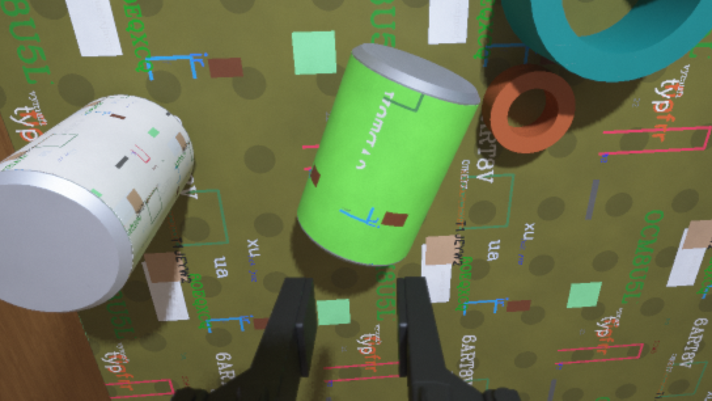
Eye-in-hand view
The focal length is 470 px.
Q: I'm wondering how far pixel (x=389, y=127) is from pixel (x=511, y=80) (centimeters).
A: 9.6
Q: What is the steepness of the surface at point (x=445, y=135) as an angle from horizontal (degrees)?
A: 30
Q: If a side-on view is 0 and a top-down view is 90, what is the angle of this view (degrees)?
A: 60
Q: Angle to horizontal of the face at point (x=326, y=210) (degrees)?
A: 42
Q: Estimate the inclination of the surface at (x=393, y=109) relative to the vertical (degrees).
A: 70
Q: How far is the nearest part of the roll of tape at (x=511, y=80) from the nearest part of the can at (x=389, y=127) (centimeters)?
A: 2.2
